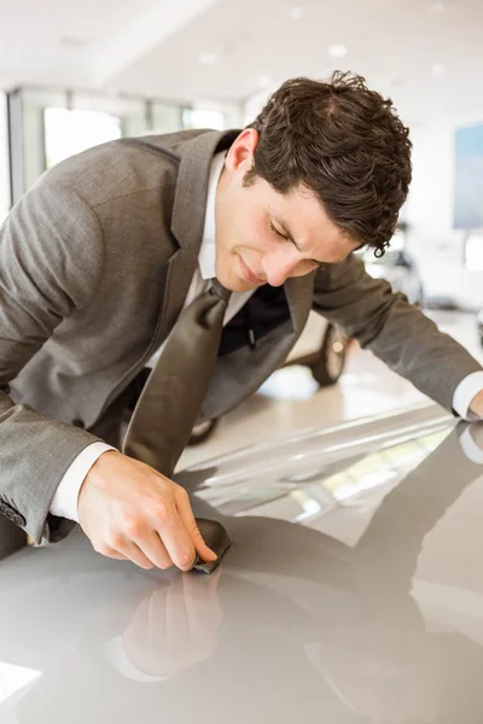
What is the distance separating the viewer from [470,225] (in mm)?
10438

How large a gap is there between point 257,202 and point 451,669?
0.64 metres

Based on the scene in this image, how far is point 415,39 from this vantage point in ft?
22.9

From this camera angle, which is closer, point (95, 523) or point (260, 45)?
point (95, 523)

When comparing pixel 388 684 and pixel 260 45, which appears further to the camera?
pixel 260 45

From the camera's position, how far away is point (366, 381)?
4.54m

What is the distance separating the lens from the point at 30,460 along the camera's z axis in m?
0.73

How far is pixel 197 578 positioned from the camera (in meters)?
0.64

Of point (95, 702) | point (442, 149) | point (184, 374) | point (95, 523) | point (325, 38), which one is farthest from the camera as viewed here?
point (442, 149)

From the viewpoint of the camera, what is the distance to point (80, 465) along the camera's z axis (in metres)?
0.71

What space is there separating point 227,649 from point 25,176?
10031 millimetres

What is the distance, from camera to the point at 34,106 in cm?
975

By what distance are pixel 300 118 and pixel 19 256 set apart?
394mm

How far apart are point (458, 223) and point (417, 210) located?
1.17 metres

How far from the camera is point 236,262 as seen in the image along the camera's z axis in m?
1.02

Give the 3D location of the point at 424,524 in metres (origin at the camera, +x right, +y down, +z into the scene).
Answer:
(0.19, 0.17, 0.74)

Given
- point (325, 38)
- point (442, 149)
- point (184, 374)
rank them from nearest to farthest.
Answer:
point (184, 374), point (325, 38), point (442, 149)

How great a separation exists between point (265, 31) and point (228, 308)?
6695 millimetres

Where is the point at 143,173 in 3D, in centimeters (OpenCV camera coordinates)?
(-14, -27, 102)

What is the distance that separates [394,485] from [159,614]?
1.23 ft

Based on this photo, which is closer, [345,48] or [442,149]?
[345,48]

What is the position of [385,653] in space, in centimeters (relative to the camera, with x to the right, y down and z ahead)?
(10, 21, 51)

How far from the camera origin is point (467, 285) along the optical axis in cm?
1018
